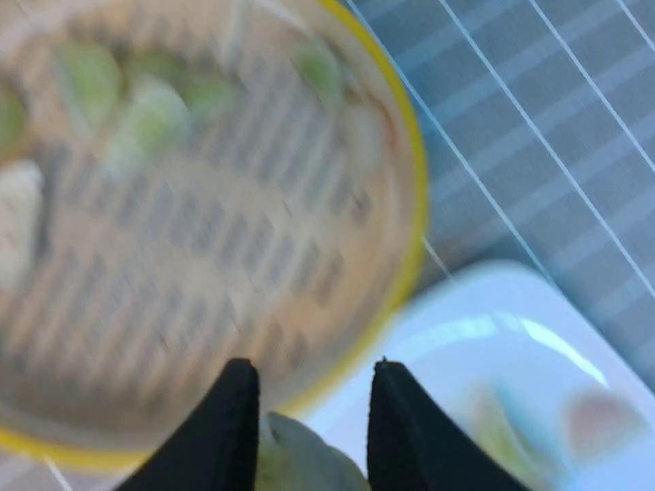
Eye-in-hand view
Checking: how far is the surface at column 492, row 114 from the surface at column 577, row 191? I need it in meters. 0.067 meters
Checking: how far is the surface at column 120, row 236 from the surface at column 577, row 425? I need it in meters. 0.266 meters
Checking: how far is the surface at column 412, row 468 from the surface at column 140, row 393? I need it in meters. 0.236 meters
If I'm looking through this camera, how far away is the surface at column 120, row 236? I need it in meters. 0.296 meters
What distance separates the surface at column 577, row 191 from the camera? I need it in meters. 0.368 meters
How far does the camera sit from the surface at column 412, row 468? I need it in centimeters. 8.2 centimeters
